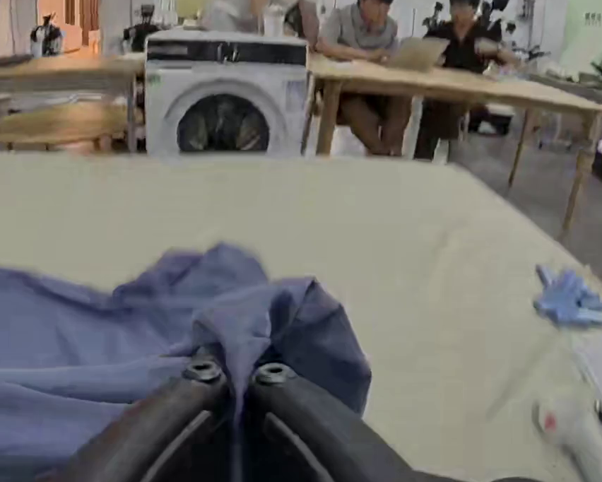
What's the camera depth reading for point (572,172)?
A. 71 cm
B. 327 cm
C. 699 cm
D. 153 cm
Answer: B. 327 cm
Determine whether point (92,66) is located at a distance greater than 62 cm from the camera.
A. Yes
B. No
Answer: A. Yes
Compare point (13,329) with point (290,104): which one is closer to the camera?
A. point (290,104)
B. point (13,329)
Answer: B. point (13,329)
